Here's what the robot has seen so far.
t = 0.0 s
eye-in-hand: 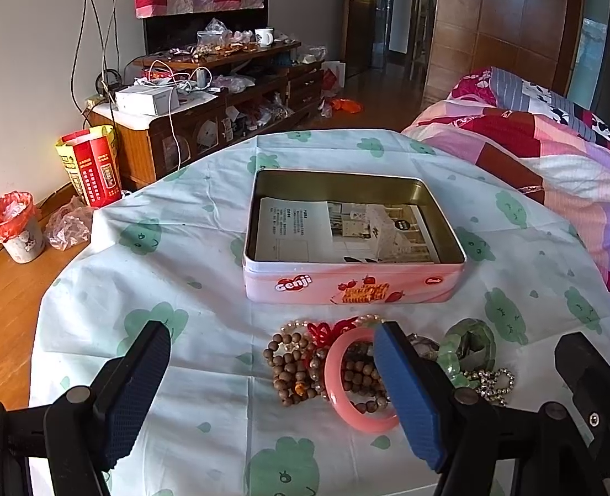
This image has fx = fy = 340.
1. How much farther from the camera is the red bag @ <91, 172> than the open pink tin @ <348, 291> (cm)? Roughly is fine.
The red bag @ <91, 172> sits 87 cm further back.
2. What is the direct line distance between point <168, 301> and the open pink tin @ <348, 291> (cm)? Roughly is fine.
approx 15 cm
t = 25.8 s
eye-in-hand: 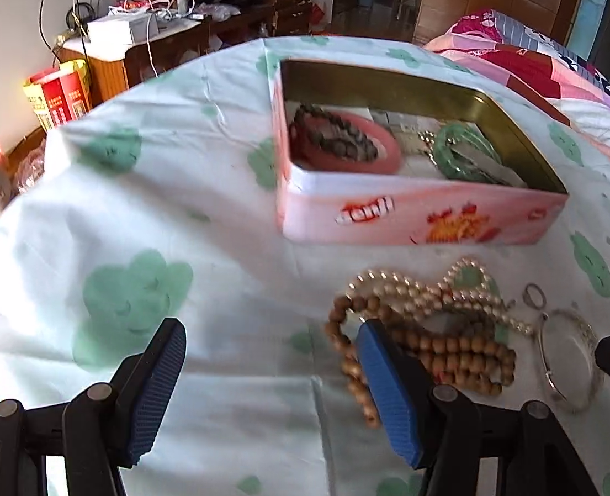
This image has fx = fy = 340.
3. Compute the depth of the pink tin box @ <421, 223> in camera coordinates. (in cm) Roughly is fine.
Somewhere near 18 cm.
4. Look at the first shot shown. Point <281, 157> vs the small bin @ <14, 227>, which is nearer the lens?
Point <281, 157> is the nearer one.
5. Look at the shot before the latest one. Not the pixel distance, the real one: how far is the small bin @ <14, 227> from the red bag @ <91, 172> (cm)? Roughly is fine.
I get 40 cm.
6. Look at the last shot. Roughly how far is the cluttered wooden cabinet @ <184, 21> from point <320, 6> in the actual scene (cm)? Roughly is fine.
~184 cm
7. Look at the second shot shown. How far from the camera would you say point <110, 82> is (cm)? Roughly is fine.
It's about 95 cm away.
